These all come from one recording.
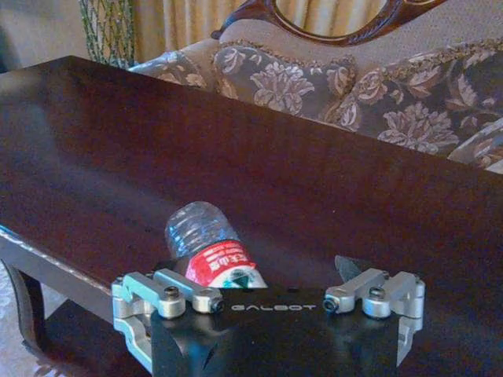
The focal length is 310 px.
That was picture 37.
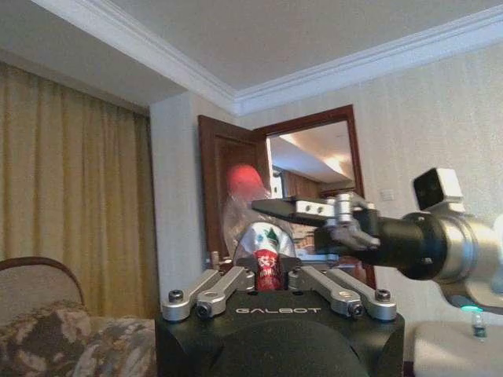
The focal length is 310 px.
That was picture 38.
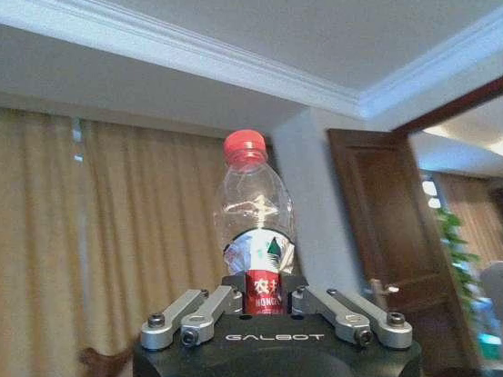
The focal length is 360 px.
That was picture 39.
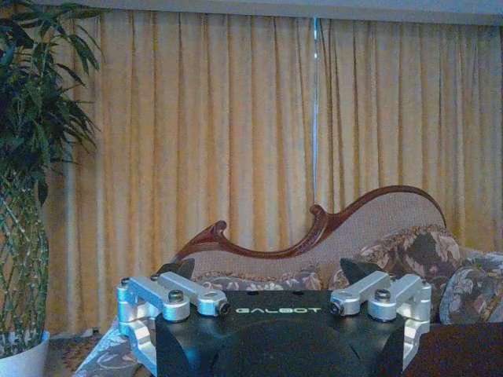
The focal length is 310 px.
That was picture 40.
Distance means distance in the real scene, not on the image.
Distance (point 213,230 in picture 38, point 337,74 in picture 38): 1.68 m
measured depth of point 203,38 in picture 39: 2.04 m
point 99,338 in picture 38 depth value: 1.37 m
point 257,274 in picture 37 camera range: 0.26 m
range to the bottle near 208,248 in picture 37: 0.26 m
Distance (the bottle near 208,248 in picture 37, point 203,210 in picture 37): 0.05 m
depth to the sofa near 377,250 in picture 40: 1.57 m
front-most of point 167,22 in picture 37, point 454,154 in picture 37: Point 454,154 in picture 37
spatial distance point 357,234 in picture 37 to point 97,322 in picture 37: 0.92 m
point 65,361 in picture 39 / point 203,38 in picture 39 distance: 1.89 m
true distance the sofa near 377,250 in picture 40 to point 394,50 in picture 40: 1.70 m
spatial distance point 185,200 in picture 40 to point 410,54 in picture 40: 2.07 m
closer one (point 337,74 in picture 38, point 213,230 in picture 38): Point 213,230 in picture 38
